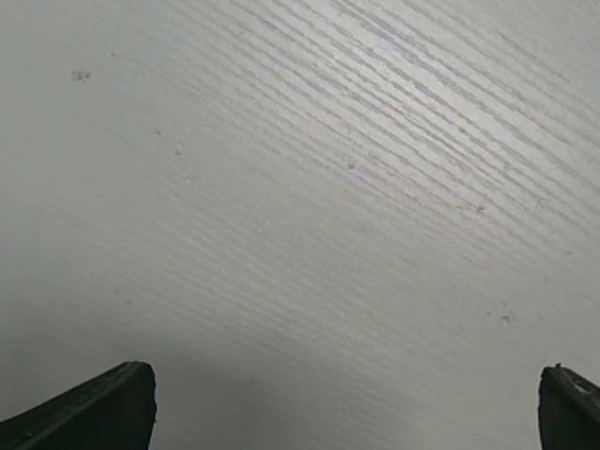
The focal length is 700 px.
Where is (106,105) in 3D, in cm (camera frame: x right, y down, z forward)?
(-6.3, -3.9, 24.0)

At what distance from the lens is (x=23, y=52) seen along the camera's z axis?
0.238m

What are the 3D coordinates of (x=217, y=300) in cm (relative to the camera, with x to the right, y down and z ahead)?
(-2.8, 2.7, 24.5)

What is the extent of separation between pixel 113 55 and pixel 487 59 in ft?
0.419

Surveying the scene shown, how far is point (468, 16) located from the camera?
24.9cm

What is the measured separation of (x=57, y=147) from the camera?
0.785ft

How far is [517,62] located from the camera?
0.250 metres

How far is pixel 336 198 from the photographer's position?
247 mm

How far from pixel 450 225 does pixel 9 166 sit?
15.1cm

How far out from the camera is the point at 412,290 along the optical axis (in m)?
0.250

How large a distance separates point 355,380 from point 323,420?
0.019 m

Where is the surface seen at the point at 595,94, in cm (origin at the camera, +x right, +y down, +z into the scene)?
(10.9, -4.8, 25.3)

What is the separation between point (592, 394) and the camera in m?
0.117

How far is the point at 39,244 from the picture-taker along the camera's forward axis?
0.786 feet

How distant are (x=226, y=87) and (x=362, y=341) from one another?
0.328ft

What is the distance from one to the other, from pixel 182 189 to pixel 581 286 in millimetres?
151

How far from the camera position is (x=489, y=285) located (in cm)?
25.2

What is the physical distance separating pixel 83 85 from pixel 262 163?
6.2cm
